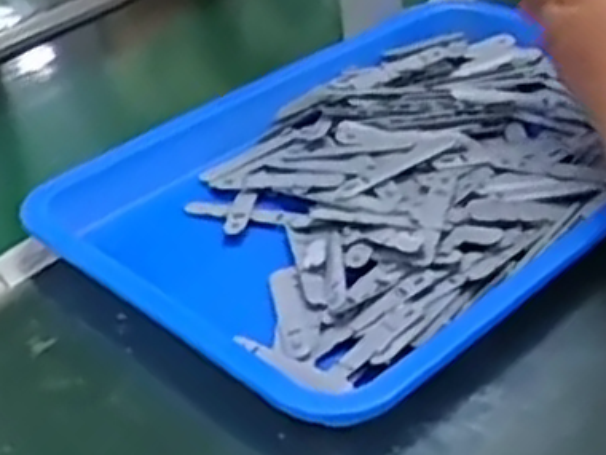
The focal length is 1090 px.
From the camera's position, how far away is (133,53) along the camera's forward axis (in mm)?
2152

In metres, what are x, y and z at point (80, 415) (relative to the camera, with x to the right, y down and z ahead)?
(-0.126, 0.106, 0.616)

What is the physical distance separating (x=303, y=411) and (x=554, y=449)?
0.132 metres

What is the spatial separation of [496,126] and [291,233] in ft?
0.647

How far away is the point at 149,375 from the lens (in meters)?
0.637

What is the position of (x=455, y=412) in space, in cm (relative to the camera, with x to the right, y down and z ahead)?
(8.2, 10.0, 59.6)

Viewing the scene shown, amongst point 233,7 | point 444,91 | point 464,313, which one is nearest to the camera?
point 464,313

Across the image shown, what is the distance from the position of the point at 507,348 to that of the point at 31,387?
0.919ft

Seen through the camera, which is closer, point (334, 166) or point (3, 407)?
point (3, 407)

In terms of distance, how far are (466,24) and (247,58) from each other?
3.902ft

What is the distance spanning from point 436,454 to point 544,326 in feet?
0.378

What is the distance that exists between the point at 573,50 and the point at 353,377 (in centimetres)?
27.5

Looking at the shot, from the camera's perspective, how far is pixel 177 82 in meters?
2.202

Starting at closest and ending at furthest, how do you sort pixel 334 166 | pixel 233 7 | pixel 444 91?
pixel 334 166 < pixel 444 91 < pixel 233 7

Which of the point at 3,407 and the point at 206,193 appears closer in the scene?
the point at 3,407

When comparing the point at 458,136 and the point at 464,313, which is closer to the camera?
the point at 464,313

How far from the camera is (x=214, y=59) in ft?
7.026

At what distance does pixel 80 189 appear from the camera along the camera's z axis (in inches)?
29.58

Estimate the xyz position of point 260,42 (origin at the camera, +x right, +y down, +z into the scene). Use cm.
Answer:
(-8.0, -35.1, 206.5)

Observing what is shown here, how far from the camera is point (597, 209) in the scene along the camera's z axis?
27.08 inches

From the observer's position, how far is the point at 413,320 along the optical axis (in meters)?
0.633

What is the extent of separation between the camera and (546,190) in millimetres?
731

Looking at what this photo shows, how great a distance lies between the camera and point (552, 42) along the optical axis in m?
0.730
